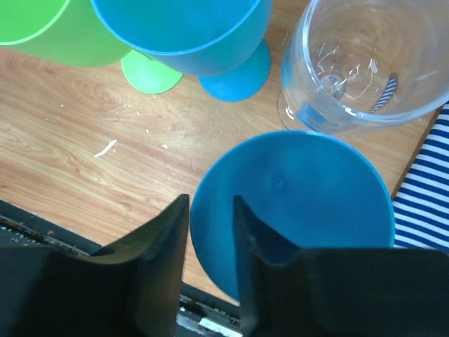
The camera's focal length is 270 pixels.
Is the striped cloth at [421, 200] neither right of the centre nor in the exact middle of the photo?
no
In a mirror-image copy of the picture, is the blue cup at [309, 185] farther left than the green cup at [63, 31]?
yes
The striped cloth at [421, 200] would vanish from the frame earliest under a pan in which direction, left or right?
left
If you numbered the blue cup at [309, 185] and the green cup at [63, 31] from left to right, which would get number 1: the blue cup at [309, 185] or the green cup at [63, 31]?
the green cup
